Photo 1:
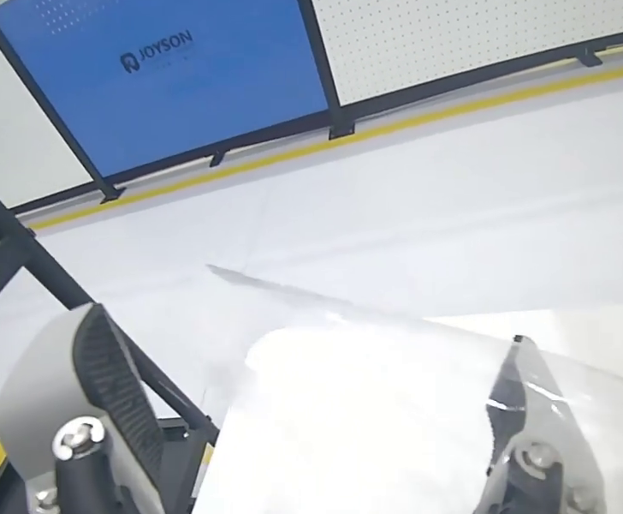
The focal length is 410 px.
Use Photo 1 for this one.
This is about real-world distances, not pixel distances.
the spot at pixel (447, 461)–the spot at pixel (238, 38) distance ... 6.7 feet.
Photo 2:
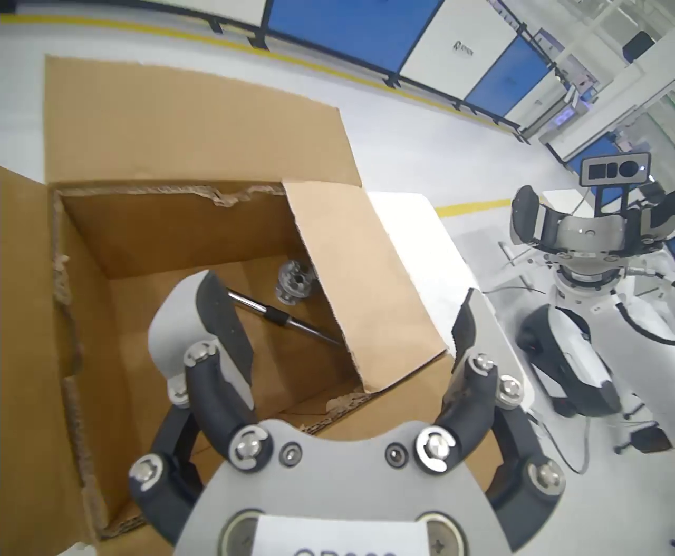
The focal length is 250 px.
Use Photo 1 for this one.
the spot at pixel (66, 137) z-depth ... 7.4 feet.
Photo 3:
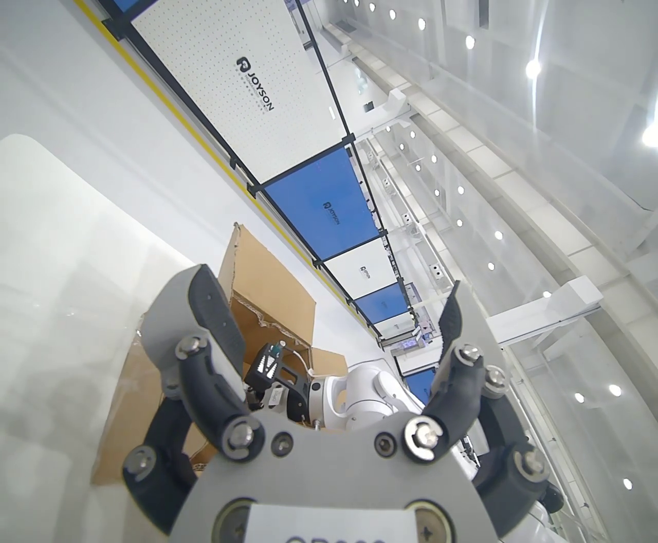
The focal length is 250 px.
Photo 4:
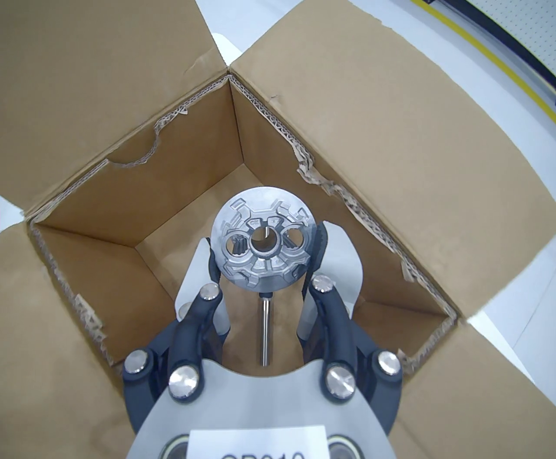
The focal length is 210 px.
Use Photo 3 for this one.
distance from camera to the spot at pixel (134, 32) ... 4.6 feet.
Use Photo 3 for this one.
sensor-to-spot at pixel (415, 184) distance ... 29.1 feet.
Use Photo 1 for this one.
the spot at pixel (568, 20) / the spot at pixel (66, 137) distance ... 8.0 feet.
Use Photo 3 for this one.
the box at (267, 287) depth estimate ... 1.5 feet.
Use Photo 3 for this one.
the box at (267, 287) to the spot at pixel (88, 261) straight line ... 0.9 feet.
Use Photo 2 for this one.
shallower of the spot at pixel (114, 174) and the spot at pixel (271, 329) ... The spot at pixel (114, 174).
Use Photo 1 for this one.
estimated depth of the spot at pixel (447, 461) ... 0.8 feet.
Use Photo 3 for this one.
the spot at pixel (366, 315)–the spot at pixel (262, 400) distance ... 16.1 feet.
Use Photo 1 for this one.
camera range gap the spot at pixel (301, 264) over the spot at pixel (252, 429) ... 3.7 feet.
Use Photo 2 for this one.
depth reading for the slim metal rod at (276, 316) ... 1.1 feet.
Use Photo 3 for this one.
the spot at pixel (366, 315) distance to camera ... 17.0 feet.
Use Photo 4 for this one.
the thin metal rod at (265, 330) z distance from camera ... 0.9 feet.
